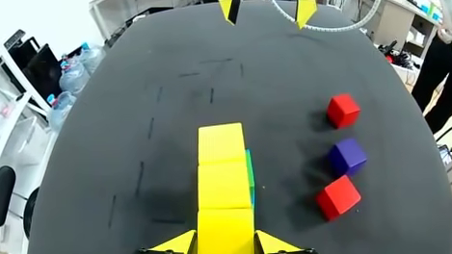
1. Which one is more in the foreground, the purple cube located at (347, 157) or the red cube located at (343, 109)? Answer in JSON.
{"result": "purple cube"}
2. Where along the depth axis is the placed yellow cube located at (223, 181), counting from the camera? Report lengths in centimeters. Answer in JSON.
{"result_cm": 11.3}
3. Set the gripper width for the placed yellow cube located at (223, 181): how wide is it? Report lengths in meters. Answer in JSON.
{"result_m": 0.027}
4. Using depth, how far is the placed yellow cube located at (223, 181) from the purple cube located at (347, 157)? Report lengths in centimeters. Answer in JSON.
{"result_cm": 14.5}
